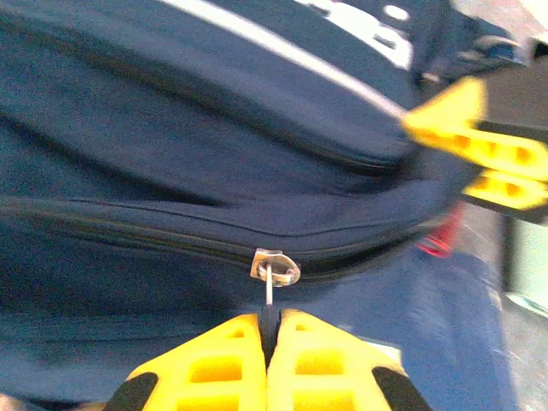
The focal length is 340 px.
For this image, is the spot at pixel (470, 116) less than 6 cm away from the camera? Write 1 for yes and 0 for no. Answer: 0
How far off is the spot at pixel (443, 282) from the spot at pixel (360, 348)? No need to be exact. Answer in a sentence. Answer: Taking depth into account, the spot at pixel (360, 348) and the spot at pixel (443, 282) are 20 cm apart.
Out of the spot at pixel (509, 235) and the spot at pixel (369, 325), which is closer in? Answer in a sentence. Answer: Weighing the spot at pixel (509, 235) against the spot at pixel (369, 325) for camera distance, the nearer is the spot at pixel (369, 325).
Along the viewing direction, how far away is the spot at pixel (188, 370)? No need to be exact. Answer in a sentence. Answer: Relative to the camera, the spot at pixel (188, 370) sits at a depth of 6 cm.
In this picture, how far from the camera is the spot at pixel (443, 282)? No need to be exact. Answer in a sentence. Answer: The spot at pixel (443, 282) is at a depth of 24 cm.
